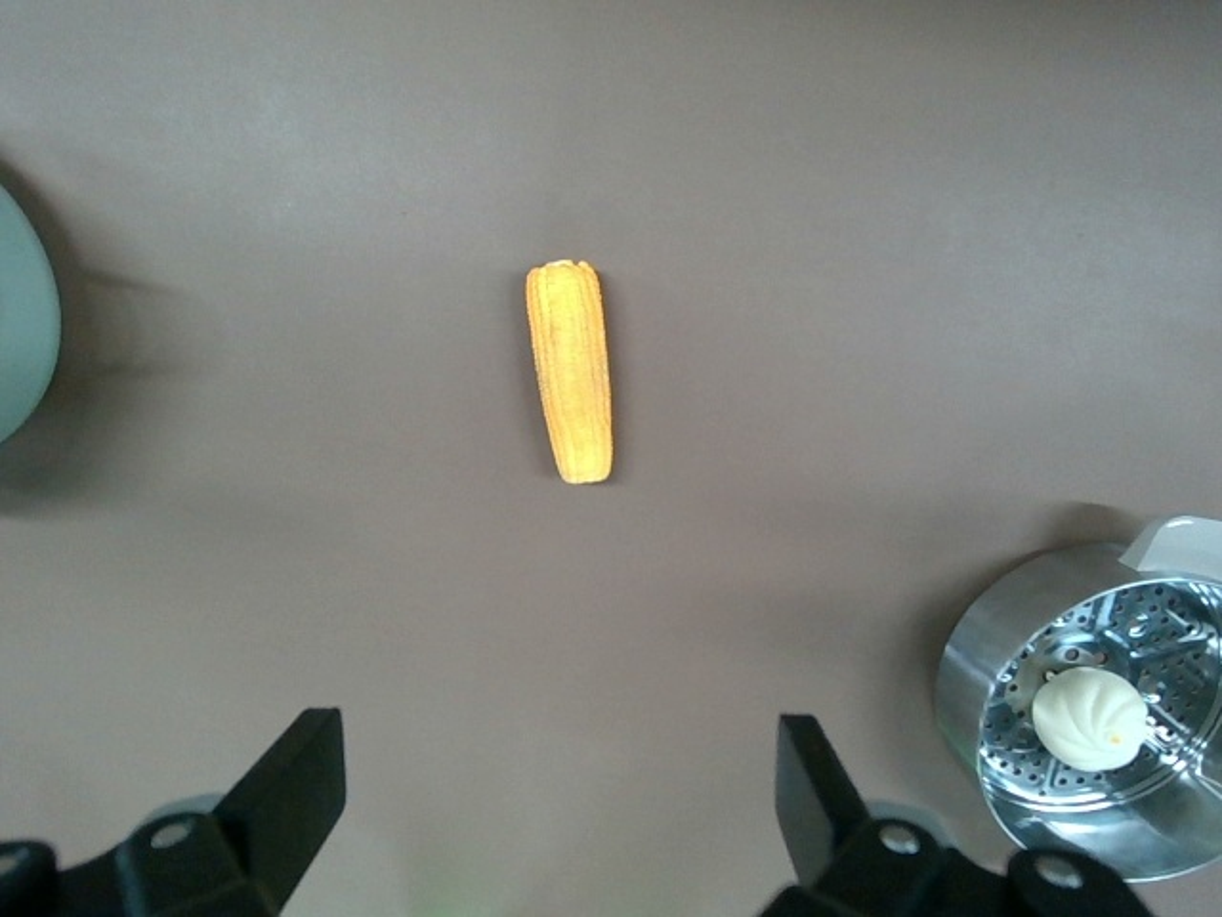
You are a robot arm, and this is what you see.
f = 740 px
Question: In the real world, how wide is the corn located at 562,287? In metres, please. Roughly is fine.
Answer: 0.05 m

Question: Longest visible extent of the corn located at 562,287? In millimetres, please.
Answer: Best guess, 154 mm.

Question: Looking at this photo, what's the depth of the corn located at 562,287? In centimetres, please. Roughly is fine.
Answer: 50 cm.

